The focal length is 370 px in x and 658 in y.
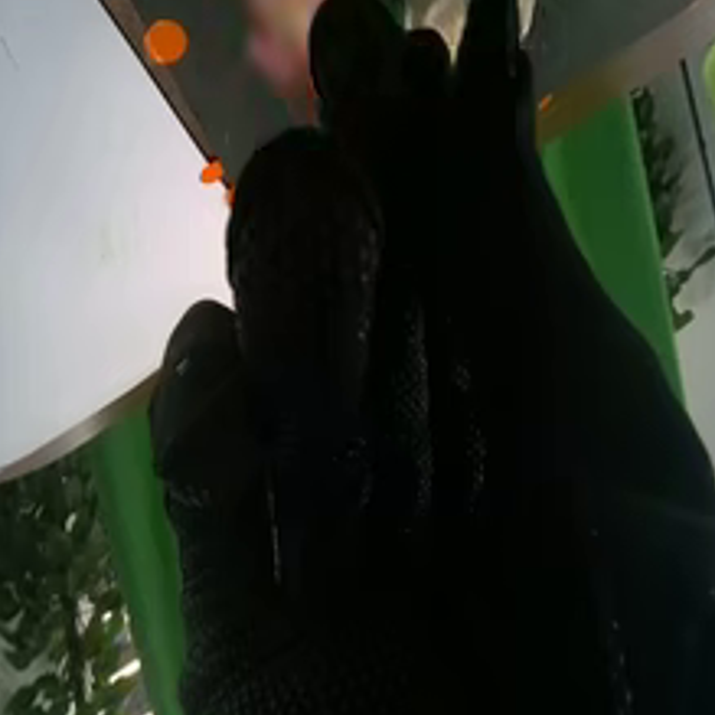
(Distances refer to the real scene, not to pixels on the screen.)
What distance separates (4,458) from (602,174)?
149.5cm

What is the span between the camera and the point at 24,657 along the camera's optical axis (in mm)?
2173

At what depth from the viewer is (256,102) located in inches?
6.68

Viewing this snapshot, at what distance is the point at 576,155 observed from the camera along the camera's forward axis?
4.053 feet

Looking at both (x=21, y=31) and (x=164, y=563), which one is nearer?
(x=21, y=31)

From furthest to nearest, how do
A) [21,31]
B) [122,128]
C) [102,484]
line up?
[102,484] → [122,128] → [21,31]

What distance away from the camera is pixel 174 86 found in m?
0.142

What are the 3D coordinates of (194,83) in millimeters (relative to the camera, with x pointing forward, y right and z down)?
(145, -64, -60)

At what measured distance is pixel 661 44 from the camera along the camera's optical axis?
385 mm

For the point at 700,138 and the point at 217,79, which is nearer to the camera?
the point at 217,79

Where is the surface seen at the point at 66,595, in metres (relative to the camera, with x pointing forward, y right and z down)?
(2.242, -1.762, 0.814)

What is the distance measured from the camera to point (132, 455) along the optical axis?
4.323ft

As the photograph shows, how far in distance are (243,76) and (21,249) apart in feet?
0.362

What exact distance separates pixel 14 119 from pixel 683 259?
3.175 metres

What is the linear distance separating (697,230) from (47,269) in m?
3.124

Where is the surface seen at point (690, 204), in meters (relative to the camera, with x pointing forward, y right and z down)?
(2.256, 2.079, -0.539)

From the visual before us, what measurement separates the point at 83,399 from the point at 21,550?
8.639 feet

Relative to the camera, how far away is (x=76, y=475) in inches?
89.84

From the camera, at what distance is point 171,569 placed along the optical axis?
130.8 cm

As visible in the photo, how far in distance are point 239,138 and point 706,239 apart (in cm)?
306.4

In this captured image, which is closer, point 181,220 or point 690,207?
point 181,220

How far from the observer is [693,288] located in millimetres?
2361

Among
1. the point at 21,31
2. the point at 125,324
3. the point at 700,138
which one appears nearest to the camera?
the point at 21,31
